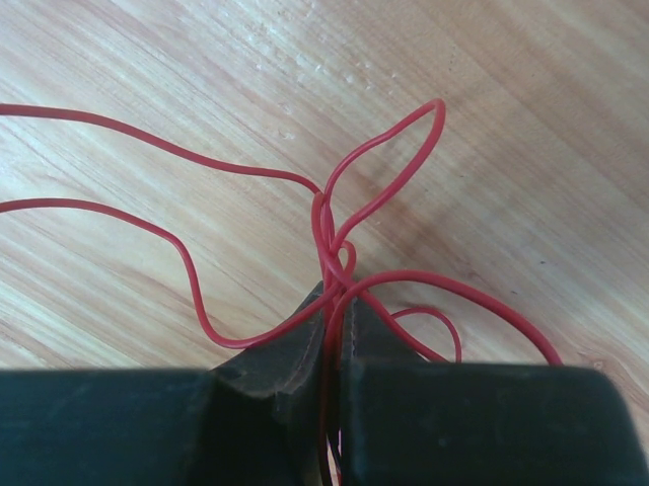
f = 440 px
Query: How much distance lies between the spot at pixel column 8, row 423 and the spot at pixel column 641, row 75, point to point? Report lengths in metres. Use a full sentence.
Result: A string stretched from the spot at pixel column 8, row 423 to the spot at pixel column 641, row 75 would measure 0.122 metres.
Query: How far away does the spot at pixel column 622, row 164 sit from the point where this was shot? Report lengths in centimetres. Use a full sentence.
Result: From the viewpoint of this photo, the spot at pixel column 622, row 164 is 10.3 centimetres away.
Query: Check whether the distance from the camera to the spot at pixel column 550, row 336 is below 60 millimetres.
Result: no
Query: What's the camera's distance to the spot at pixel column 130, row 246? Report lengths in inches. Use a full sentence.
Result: Relative to the camera, the spot at pixel column 130, row 246 sits at a depth of 6.8 inches.
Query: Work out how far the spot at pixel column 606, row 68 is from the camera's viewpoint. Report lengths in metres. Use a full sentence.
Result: The range from the camera to the spot at pixel column 606, row 68 is 0.093 metres.
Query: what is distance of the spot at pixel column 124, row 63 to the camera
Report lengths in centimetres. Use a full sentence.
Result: From where the picture was taken, the spot at pixel column 124, row 63 is about 13.0 centimetres away.
